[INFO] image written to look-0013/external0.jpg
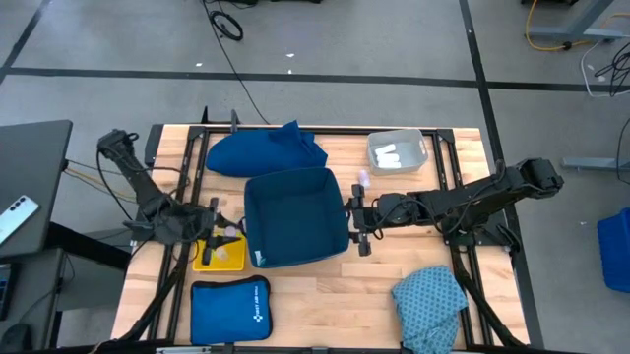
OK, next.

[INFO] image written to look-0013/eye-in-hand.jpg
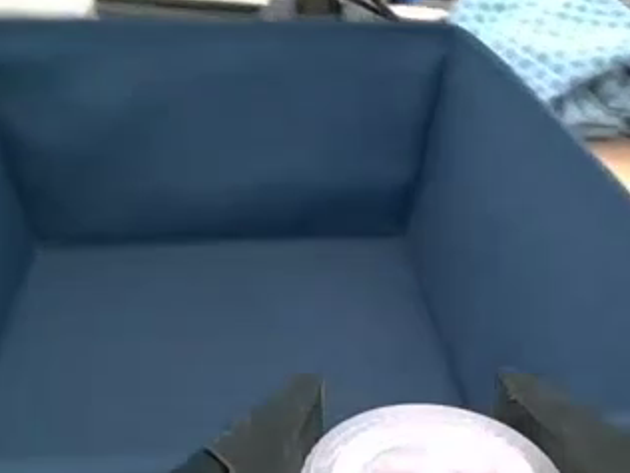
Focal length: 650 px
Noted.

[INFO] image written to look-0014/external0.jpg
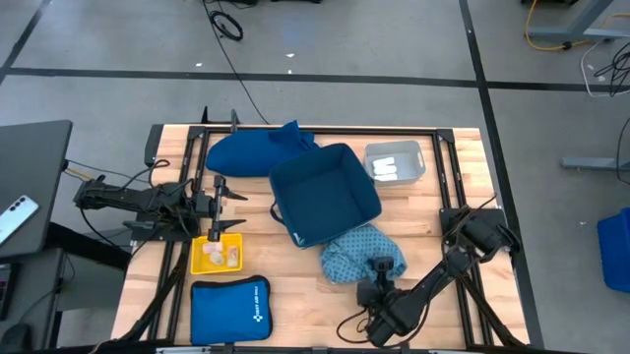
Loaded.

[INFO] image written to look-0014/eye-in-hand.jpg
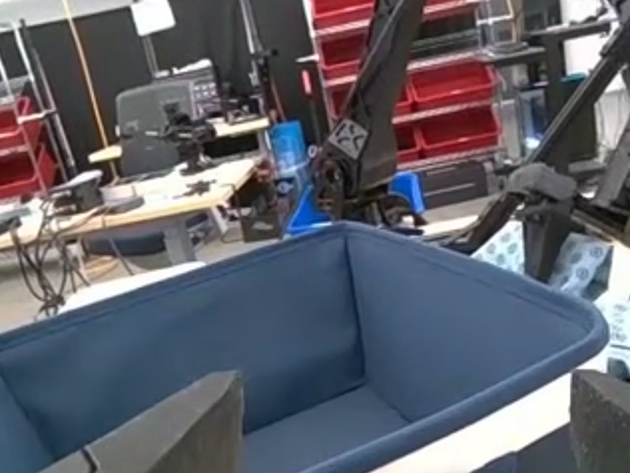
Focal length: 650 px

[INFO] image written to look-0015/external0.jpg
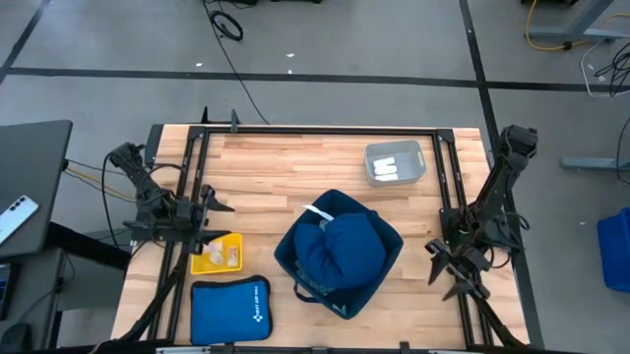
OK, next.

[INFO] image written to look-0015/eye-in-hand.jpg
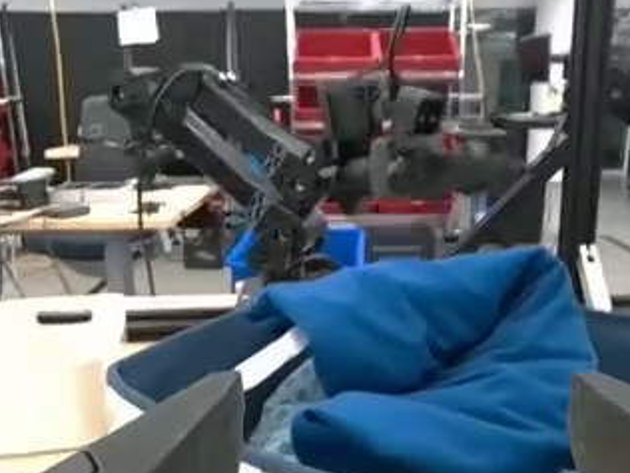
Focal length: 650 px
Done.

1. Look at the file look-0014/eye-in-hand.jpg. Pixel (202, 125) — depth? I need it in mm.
2812 millimetres
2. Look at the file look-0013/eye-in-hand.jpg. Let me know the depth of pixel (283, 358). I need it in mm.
327 millimetres
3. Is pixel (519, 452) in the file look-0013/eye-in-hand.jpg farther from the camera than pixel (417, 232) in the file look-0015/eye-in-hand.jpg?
No
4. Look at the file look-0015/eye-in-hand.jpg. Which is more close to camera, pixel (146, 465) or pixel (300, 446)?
Pixel (146, 465)
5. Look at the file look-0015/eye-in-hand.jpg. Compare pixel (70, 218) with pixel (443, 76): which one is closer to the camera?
Pixel (70, 218)
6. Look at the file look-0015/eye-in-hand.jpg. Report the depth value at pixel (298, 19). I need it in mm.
4675 millimetres
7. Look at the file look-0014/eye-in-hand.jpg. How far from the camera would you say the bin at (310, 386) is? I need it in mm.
491 millimetres
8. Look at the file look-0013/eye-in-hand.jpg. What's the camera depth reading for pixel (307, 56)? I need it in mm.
372 millimetres
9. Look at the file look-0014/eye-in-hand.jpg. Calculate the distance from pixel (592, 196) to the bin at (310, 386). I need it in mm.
259 millimetres
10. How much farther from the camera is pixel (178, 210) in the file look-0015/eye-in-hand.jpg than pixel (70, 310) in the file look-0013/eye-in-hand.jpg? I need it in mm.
1831 millimetres
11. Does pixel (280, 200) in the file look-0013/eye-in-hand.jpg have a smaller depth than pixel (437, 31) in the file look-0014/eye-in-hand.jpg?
Yes
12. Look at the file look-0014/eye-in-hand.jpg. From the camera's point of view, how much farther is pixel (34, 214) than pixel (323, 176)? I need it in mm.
1543 millimetres
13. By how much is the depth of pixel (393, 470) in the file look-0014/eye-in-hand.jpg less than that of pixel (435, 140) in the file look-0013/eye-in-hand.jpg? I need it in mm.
160 millimetres
